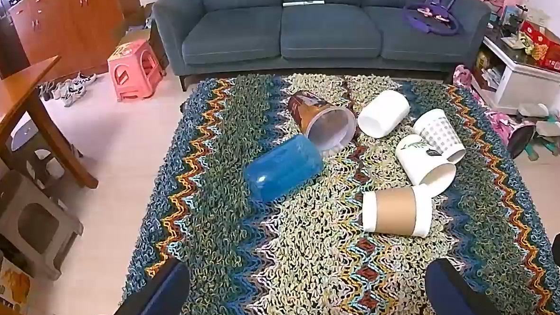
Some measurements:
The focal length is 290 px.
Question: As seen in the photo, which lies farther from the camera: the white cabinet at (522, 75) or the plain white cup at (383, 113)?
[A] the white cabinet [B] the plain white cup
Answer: [A] the white cabinet

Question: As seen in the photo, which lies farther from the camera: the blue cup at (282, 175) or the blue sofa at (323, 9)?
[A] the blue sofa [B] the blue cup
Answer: [A] the blue sofa

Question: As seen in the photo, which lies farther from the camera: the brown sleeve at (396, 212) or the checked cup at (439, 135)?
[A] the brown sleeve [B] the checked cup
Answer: [B] the checked cup

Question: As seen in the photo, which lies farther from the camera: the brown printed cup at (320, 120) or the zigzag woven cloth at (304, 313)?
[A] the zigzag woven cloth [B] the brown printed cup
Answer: [B] the brown printed cup

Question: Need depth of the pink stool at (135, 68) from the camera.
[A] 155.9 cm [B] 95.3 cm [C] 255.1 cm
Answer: [A] 155.9 cm

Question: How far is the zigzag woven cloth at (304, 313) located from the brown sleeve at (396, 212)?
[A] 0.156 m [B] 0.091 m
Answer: [A] 0.156 m

